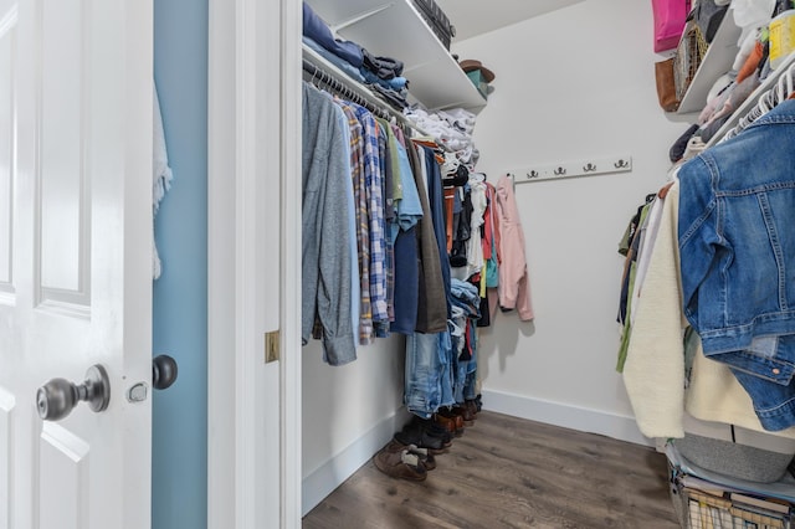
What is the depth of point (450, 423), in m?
2.169
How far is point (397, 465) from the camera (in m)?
1.716
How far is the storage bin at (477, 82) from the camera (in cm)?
240.8
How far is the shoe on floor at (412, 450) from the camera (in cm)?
183.1
